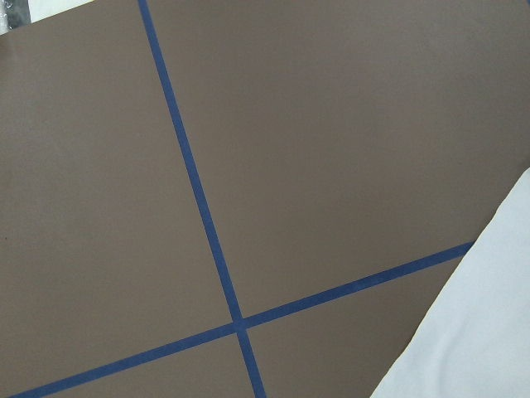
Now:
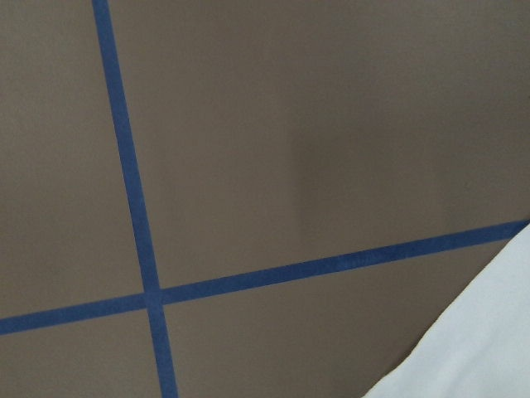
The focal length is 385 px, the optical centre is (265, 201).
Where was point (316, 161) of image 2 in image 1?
[329, 223]
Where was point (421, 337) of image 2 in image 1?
[418, 328]
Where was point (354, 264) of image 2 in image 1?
[365, 286]
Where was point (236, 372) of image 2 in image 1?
[299, 368]
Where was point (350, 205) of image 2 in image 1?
[356, 248]
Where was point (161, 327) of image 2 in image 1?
[247, 344]
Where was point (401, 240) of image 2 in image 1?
[392, 266]
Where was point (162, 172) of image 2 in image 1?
[234, 243]
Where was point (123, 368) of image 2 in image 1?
[226, 375]
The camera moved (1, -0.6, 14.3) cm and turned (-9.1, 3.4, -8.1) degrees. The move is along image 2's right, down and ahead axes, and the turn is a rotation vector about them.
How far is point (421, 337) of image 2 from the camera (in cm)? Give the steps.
Match in image 1: (418, 328)
Lens distortion: small
With the camera's turn undone = (418, 328) rotated by (9.1, -3.4, 8.1) degrees = (373, 279)
Disparity in y = 279 - 337 = -58 px
Pixels from centre = 279 - 201 = 78 px
Depth = (focal length * move down - pixels from centre * move ahead) / disparity = (385 * (-0.6) - 78 * 14.3) / (-58) = (-231 - 1115.4) / (-58) = -1346.4 / (-58) = 23.2 cm
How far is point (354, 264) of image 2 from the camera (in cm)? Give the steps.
Match in image 1: (365, 286)
Lens distortion: small
With the camera's turn undone = (365, 286) rotated by (9.1, -3.4, 8.1) degrees = (331, 234)
Disparity in y = 234 - 264 = -30 px
Pixels from centre = 234 - 201 = 33 px
Depth = (focal length * move down - pixels from centre * move ahead) / disparity = (385 * (-0.6) - 33 * 14.3) / (-30) = (-231 - 471.9) / (-30) = -702.9 / (-30) = 23.4 cm
